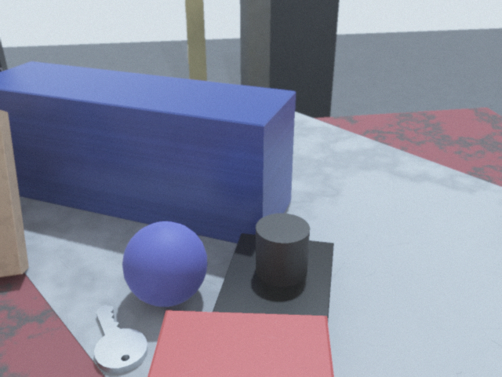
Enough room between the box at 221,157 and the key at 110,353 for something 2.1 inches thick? yep
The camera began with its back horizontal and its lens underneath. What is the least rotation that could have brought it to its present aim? approx. 61 degrees
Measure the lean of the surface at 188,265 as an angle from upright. approx. 26 degrees
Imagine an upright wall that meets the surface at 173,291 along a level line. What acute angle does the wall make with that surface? approx. 4 degrees
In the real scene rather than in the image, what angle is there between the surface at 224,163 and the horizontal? approx. 90 degrees
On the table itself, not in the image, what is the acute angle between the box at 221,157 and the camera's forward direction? approx. 70 degrees
